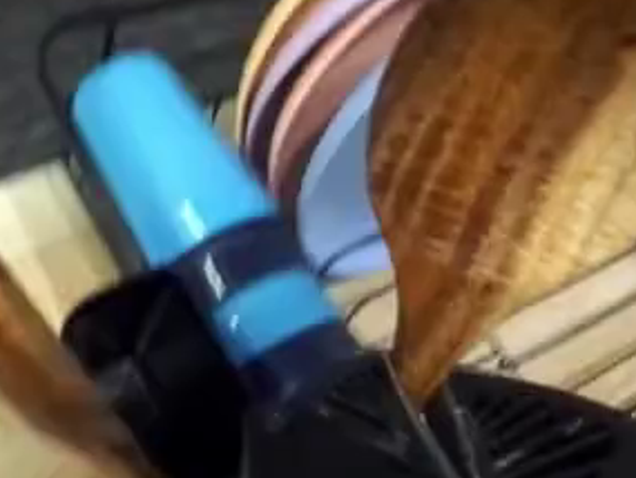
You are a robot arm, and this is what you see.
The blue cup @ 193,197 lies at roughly 0.349 m from the camera.
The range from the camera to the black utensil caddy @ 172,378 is 0.295 m.
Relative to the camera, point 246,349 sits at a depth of 0.329 m.
